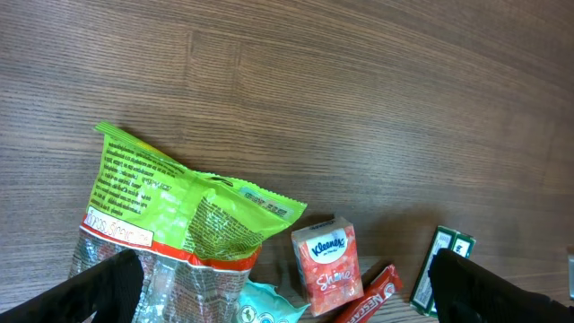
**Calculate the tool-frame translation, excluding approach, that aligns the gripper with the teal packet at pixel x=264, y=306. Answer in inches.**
0.7 inches left / 5.3 inches down.

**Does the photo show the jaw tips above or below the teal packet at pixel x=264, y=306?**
Above.

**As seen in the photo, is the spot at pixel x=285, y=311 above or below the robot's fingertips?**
Below.

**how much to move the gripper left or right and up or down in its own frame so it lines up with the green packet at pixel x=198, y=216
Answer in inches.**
2.2 inches left / 1.6 inches down.

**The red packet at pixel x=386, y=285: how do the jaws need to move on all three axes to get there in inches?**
4.0 inches right / 6.8 inches down / 5.5 inches forward.

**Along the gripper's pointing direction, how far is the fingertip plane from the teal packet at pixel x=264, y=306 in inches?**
3.4 inches.

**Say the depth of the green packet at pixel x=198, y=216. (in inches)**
7.4 inches.

